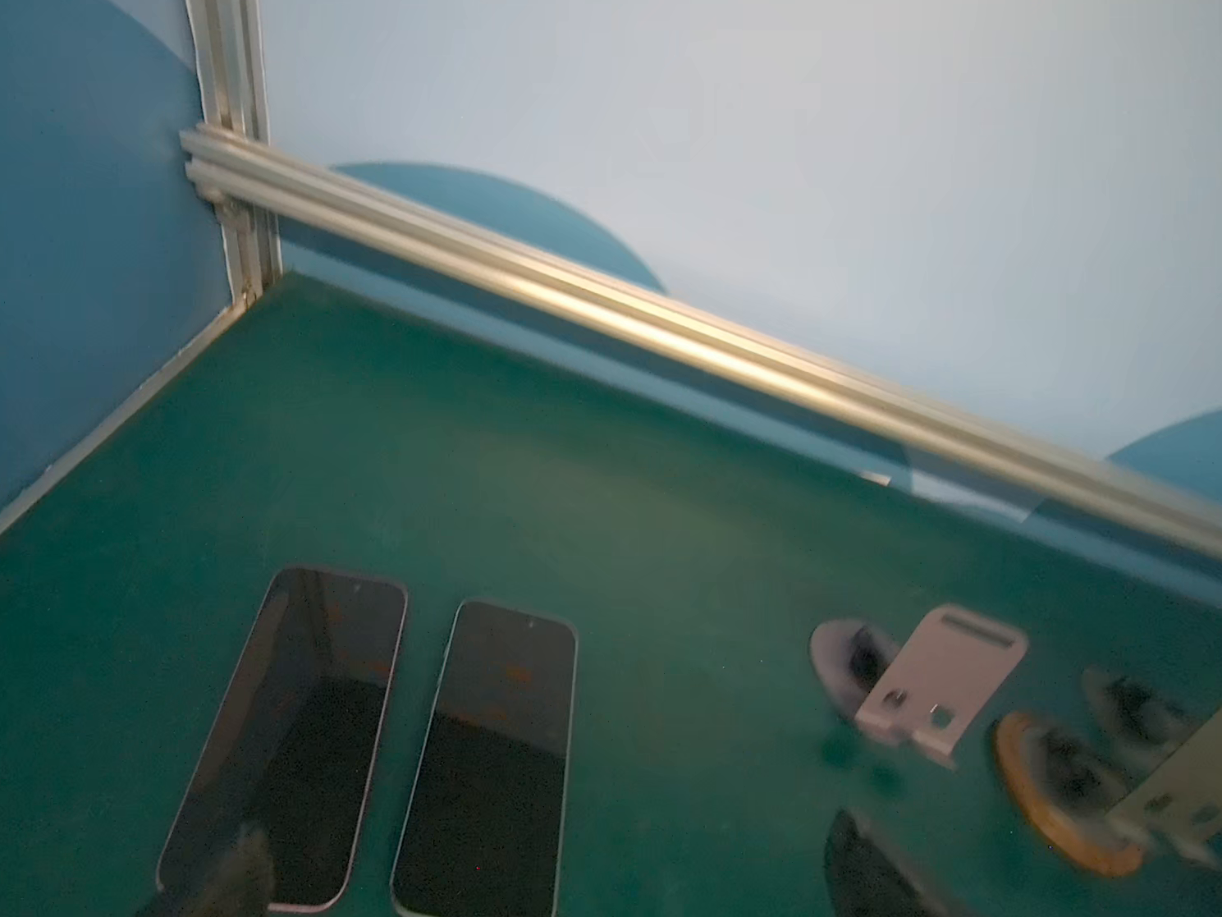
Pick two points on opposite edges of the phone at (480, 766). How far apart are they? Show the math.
Physical size ≈ 7.1 cm
Opposite edges: (421, 754), (565, 785)
Apparent size = sqrt((565 - 421)^2 + (785 - 754)^2) = 147 px
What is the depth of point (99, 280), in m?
0.336
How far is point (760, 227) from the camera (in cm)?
41.5
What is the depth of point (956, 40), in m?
0.333
